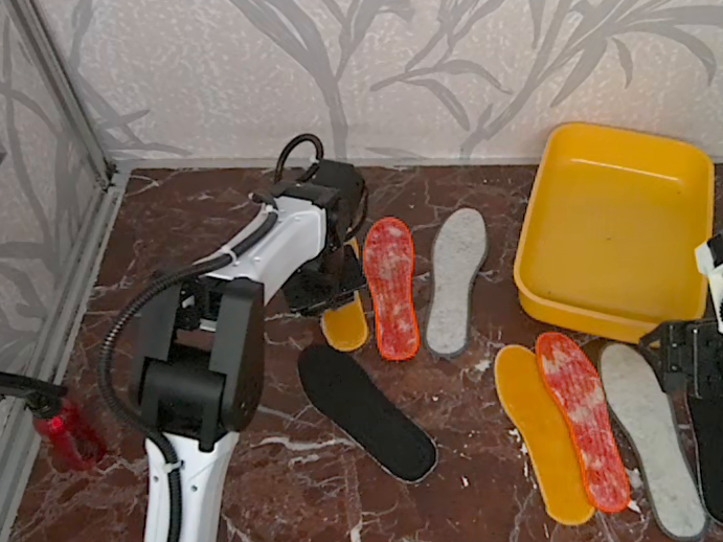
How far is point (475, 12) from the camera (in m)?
1.066
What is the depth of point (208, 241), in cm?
114.2
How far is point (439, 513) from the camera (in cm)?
88.4
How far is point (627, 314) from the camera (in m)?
0.981
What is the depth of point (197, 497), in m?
0.626
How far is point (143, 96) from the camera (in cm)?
116.7
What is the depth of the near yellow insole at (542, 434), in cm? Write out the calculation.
Actual size: about 23.9 cm
Edges: (504, 345), (581, 524)
Apparent size = sqrt((581 - 504)^2 + (524 - 345)^2) = 195 px
Focal length: about 770 px
Distance = focal length * actual size / apparent size = 770 * 23.9 / 195 = 94.4 cm
